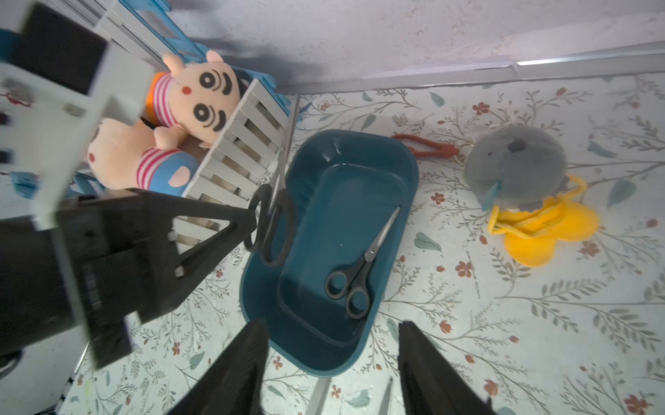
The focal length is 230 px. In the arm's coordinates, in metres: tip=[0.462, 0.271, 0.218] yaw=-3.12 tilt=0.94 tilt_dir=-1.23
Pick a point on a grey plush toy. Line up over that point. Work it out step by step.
Grey plush toy: at (516, 163)
Spot straight below the gripper: (400, 322)
Gap right in the image ≈ 0.121 m
Gap up in the image ≈ 0.119 m
Image right, in the arm's axes = (cos(yaw), sin(yaw)) = (cos(-3.12), sin(-3.12)) = (-1.000, -0.022)
Image up, in the arm's axes = (-sin(yaw), cos(yaw)) = (0.022, -1.000)
Move = gap right · image right + gap up · image up = 0.121 · (-1.000, -0.022) + 0.119 · (0.022, -1.000) = (-0.118, -0.122) m
New position = tip + move = (0.462, 0.271) + (-0.118, -0.122) = (0.344, 0.149) m
Distance to move = √((-0.118)² + (-0.122)²) = 0.170 m
Lined up already (within 0.02 m)? 0.170 ≥ 0.02, so no
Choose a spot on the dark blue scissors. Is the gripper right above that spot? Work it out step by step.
Dark blue scissors: at (349, 278)
Spot straight below the gripper: (400, 322)
Gap right in the image ≈ -0.056 m
Gap up in the image ≈ 0.045 m
Image right, in the arm's axes = (cos(yaw), sin(yaw)) = (cos(-3.12), sin(-3.12)) = (-1.000, -0.022)
Image up, in the arm's axes = (-sin(yaw), cos(yaw)) = (0.022, -1.000)
Move = gap right · image right + gap up · image up = -0.056 · (-1.000, -0.022) + 0.045 · (0.022, -1.000) = (0.057, -0.044) m
New position = tip + move = (0.462, 0.271) + (0.057, -0.044) = (0.519, 0.227) m
Distance to move = √(0.057² + (-0.044)²) = 0.072 m
Lined up (within 0.02 m)? 0.072 ≥ 0.02, so no
